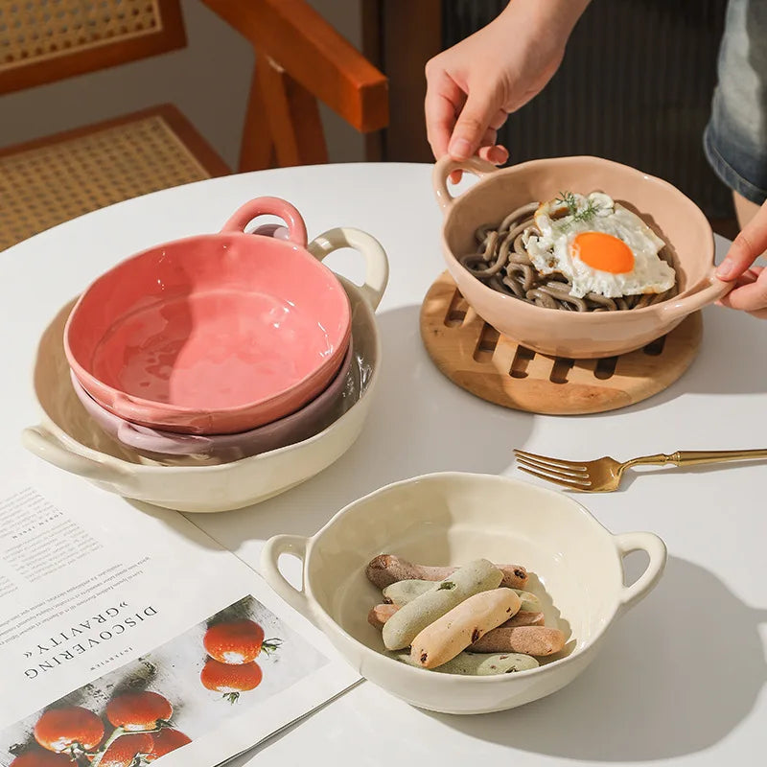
Operator: Distance of the cream ceramic bowl at column 463, row 539 from the lens, in millimetres? A rough figure will do.
Robot: 1011
Operator: Estimate how far from the lens the lavender ceramic bowl at column 222, row 443 is. In millimetres, please. A rough figure will do.
Robot: 1013
Operator: Determine the distance from the blush pink bowl with noodles at column 550, row 185 to the cream ceramic bowl at column 463, row 539. In millimetres, please. A rough figure will do.
Robot: 341
